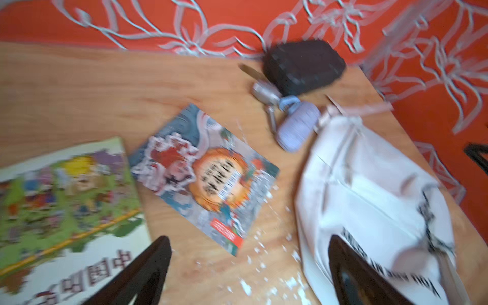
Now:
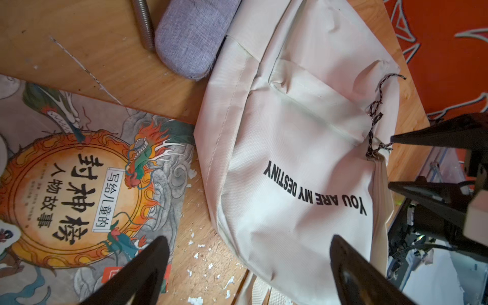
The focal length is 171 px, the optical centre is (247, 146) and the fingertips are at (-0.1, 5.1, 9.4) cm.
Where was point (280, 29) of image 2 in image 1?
[341, 150]
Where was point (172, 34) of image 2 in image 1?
[286, 130]
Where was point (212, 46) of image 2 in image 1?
[301, 138]
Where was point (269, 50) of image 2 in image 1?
[335, 161]
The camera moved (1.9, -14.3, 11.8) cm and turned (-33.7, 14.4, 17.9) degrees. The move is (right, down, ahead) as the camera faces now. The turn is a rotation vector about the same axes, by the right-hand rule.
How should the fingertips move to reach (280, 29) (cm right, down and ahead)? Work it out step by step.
Same point in image 1: (341, 150)
Lens distortion: small, but non-square pixels can throw off triangulation
Depth by eye ≈ 23.2 cm
Right of the camera ≈ 4.5 cm
Down from the camera ≈ -14.8 cm
Offset = (right, down, depth) − fingertips = (4.5, -14.8, 23.2) − (-0.1, 5.1, 9.4) = (4.6, -19.9, 13.8) cm
Between the fingers? no
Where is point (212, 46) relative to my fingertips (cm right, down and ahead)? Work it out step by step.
Same point in image 1: (301, 138)
Lens distortion: small, but non-square pixels can throw off triangulation
Depth by eye ≈ 19.0 cm
Right of the camera ≈ -4.0 cm
Down from the camera ≈ -10.4 cm
Offset = (right, down, depth) − fingertips = (-4.0, -10.4, 19.0) − (-0.1, 5.1, 9.4) = (-3.9, -15.5, 9.6) cm
Between the fingers? no
